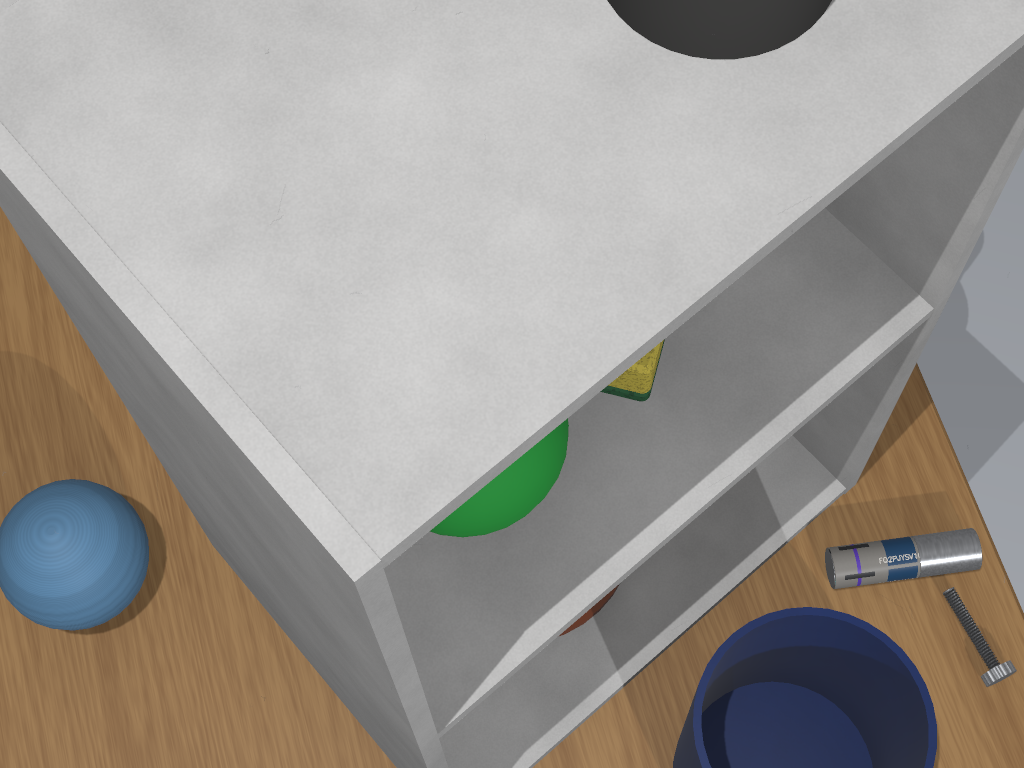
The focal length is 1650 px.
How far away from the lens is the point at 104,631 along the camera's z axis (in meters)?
0.727

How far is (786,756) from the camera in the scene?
69.5 centimetres

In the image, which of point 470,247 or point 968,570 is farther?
point 968,570

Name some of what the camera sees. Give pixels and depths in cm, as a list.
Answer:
- bolt [979, 641]: 70.7 cm

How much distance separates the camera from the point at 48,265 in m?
0.455

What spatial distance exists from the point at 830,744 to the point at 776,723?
0.078 ft

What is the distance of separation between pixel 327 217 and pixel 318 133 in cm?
2.3

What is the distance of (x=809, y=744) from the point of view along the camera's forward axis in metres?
0.697

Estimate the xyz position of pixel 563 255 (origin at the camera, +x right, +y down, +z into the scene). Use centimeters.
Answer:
(1.2, -2.9, 37.1)

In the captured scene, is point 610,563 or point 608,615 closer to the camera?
point 610,563

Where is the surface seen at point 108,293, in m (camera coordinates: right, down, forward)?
(-0.090, -0.020, 0.370)

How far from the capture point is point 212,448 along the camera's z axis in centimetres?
41.0

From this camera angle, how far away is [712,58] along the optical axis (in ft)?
1.282

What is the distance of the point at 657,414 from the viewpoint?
1.821 ft

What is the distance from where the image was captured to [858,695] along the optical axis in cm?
67.0

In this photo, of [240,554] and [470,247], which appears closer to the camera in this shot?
[470,247]

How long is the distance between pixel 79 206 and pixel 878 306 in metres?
0.295

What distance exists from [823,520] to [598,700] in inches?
5.18
